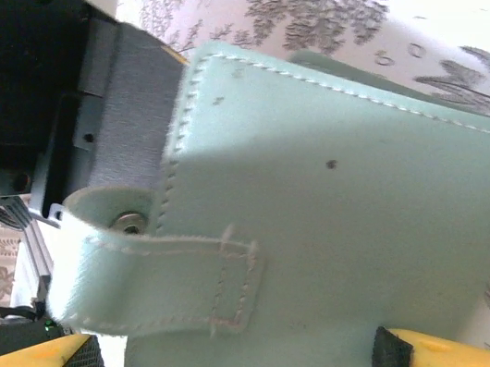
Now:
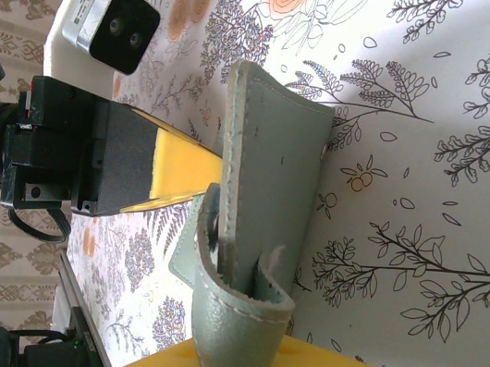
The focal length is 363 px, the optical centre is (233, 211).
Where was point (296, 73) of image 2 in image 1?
[443, 63]
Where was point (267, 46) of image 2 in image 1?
[384, 8]
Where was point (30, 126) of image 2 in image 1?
moved
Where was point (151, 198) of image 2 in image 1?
moved
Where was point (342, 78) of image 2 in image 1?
out of view
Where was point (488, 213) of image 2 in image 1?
out of view
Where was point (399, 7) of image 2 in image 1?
out of view
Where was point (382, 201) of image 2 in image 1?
out of view
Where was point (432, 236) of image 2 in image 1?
out of view
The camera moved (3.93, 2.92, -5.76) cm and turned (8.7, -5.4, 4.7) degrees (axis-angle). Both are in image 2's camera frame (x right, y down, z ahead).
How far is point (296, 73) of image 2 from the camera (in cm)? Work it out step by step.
Match in image 1: (443, 63)
Lens distortion: small
Without the rotation = (443, 63) rotated by (-8.7, 5.4, -4.7) degrees = (467, 100)
Shift in x = 467 - 296 = 171 px
Pixels from centre = 467 - 233 = 234 px
Depth = (focal length * move right - pixels from centre * move ahead) / shift = (363 * 3.93 - 234 * (-5.76)) / 171 = (1426.59 - (-1347.84)) / 171 = 2774.43 / 171 = 16.2 cm
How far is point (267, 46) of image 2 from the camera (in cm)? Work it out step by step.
Match in image 1: (384, 8)
Lens distortion: small
Without the rotation = (384, 8) rotated by (-8.7, 5.4, -4.7) degrees = (398, 56)
Shift in x = 398 - 267 = 131 px
Pixels from centre = 398 - 233 = 165 px
Depth = (focal length * move right - pixels from centre * move ahead) / shift = (363 * 3.93 - 165 * (-5.76)) / 131 = (1426.59 - (-950.4)) / 131 = 2376.99 / 131 = 18.1 cm
